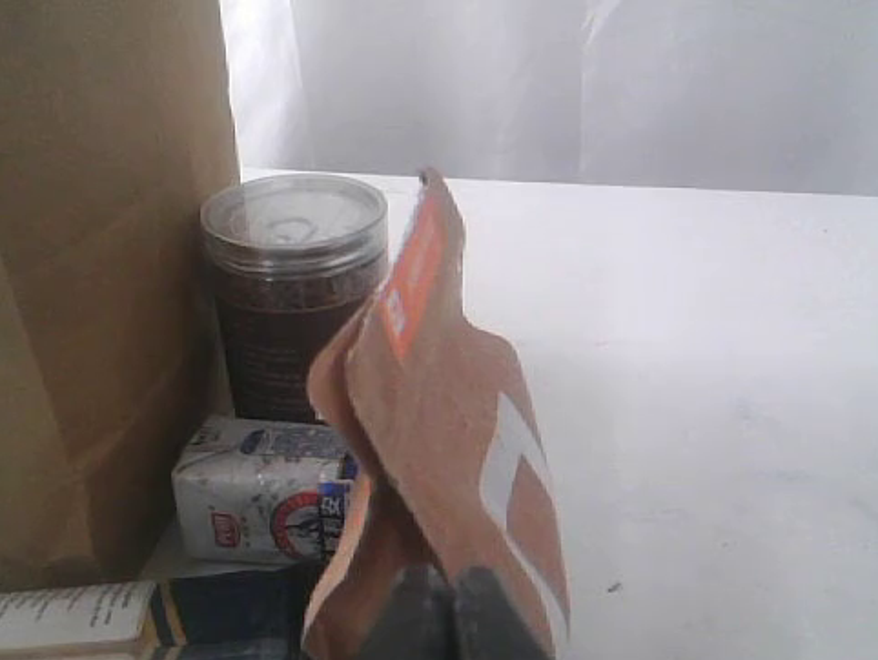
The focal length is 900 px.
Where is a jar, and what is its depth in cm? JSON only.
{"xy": [294, 245], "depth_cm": 34.5}
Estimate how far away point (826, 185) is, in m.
0.77
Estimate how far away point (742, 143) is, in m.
0.77
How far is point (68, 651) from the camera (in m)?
0.30
